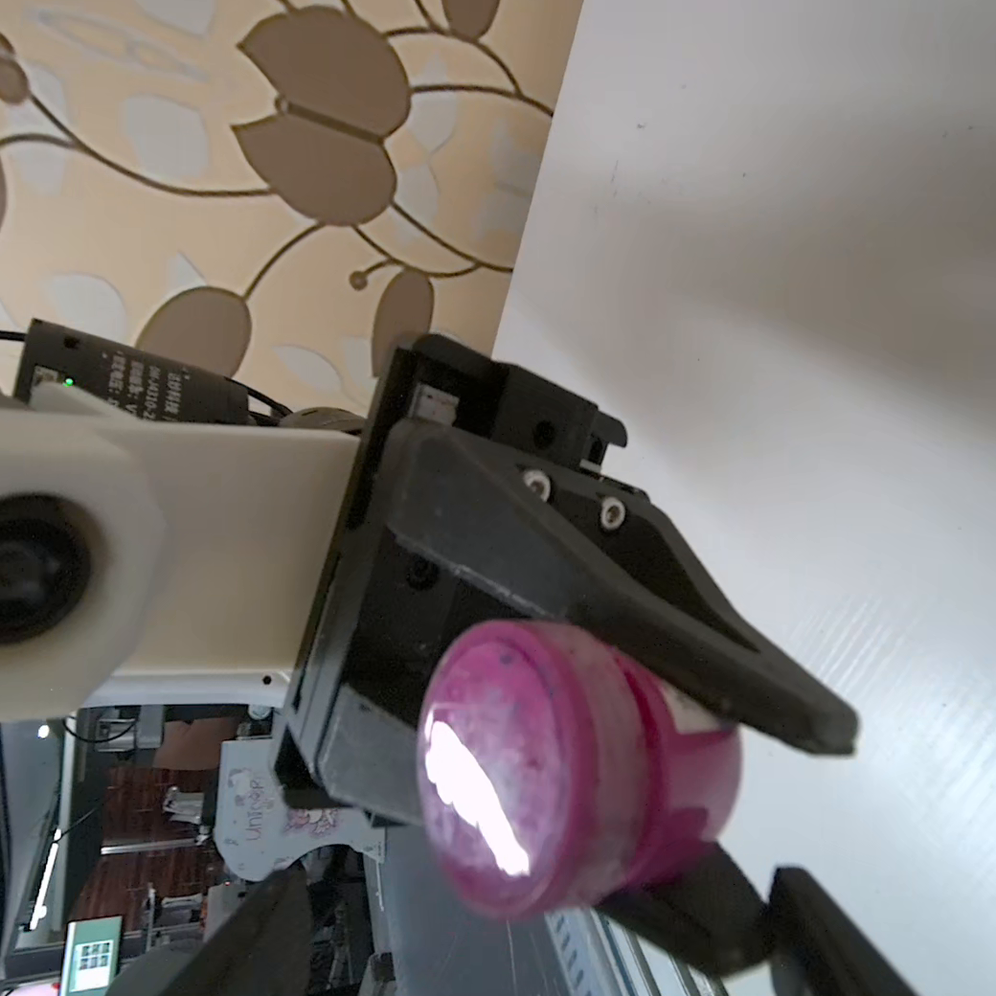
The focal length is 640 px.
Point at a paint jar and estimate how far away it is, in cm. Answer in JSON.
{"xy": [580, 774], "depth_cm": 7.5}
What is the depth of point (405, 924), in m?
0.701
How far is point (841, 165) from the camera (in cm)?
25.9
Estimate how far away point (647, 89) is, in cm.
38.6
